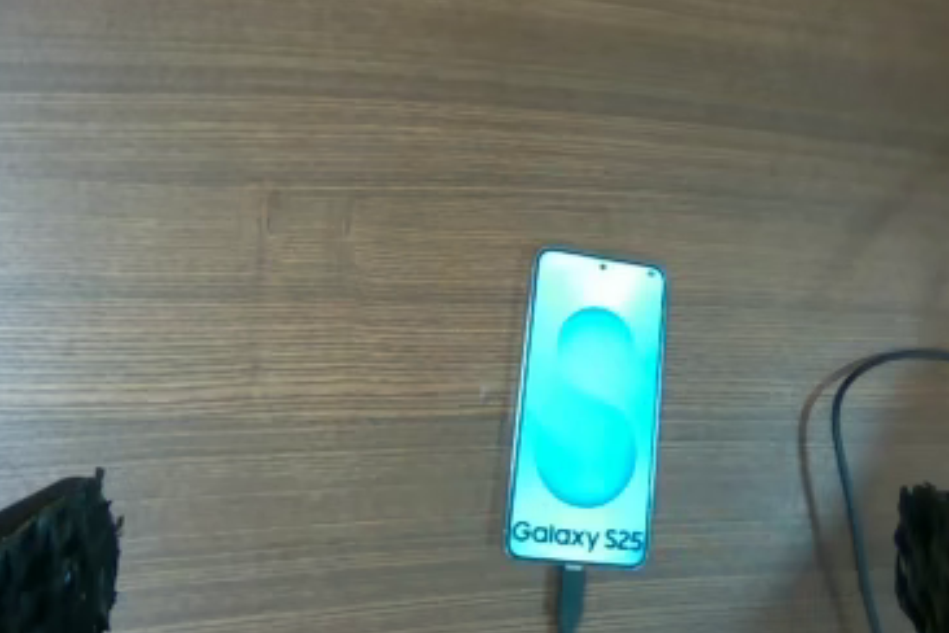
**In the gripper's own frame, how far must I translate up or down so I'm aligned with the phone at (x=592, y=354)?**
16.2 cm down

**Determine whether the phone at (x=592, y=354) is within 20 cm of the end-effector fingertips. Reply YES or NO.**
NO

